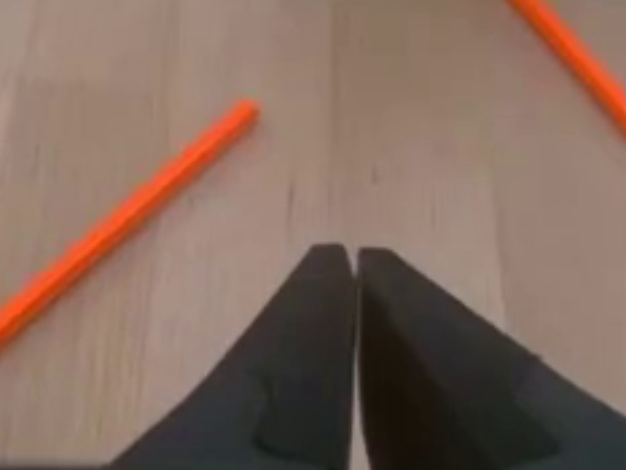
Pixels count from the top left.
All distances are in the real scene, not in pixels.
**Question:** Measure how far point column 9, row 200 and point column 498, row 320 are from each other. Tell me briefly.
**Answer:** About 138 mm apart.

**Question:** distance camera point column 450, row 81
Tell me briefly.
**Answer:** 271 mm from the camera.

**Question:** Point column 186, row 89 and point column 355, row 12: distance? Tell me briefly.
**Answer:** Estimated: 62 mm.

